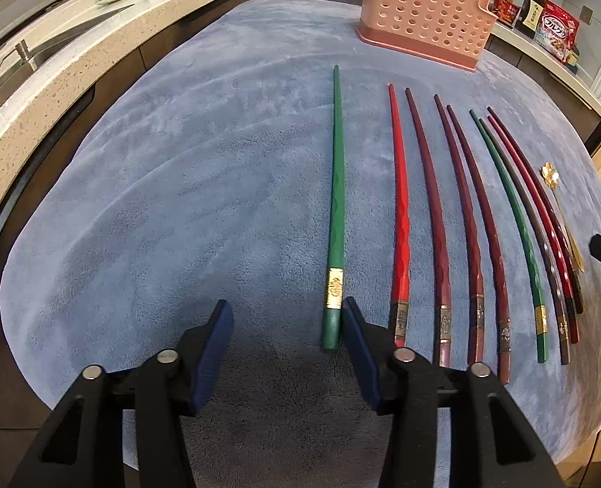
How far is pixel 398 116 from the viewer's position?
0.629 ft

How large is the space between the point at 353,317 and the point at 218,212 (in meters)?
0.090

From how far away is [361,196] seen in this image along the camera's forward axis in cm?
15.5

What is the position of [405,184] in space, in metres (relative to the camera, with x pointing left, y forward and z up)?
(-0.067, 0.159, 0.037)

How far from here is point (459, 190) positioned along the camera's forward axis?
0.165m

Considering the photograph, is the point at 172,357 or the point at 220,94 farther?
the point at 220,94

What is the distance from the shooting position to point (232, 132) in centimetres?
17.1

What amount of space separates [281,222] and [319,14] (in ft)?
1.312

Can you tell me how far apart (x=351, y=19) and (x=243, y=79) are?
0.276 metres

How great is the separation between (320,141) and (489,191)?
0.138 meters

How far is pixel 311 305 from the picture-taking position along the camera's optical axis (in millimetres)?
127

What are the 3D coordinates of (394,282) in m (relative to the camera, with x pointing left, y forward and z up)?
(-0.049, 0.133, -0.020)

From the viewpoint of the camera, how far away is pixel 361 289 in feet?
0.432

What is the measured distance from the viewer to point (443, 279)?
5.29 inches

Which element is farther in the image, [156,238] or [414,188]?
[414,188]

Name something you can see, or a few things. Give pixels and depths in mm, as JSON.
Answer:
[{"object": "green chopstick", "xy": [337, 217], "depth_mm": 147}]

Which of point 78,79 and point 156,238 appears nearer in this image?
point 156,238

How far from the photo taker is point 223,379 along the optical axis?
4.27 inches
